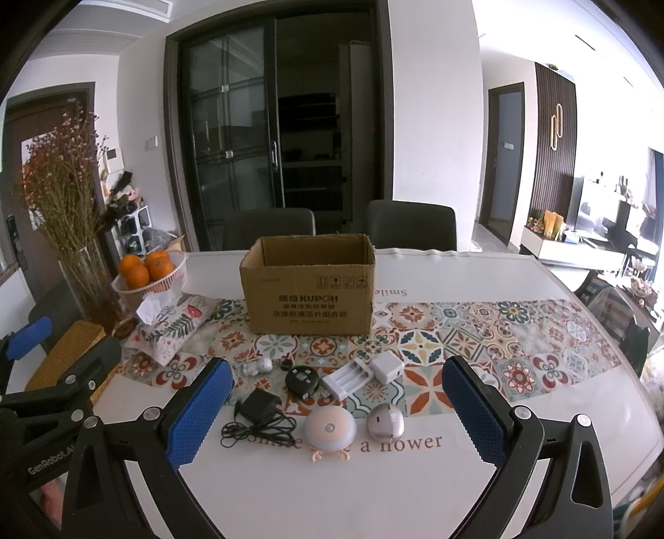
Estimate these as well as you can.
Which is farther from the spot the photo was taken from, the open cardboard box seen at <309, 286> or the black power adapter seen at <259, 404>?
the open cardboard box
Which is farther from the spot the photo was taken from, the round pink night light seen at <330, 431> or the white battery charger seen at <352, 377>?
the white battery charger
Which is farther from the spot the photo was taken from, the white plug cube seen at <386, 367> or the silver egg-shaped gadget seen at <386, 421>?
the white plug cube
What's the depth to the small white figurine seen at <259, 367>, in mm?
398 millimeters
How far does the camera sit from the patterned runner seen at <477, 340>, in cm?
45.4 centimeters
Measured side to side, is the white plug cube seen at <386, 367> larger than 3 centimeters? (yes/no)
yes
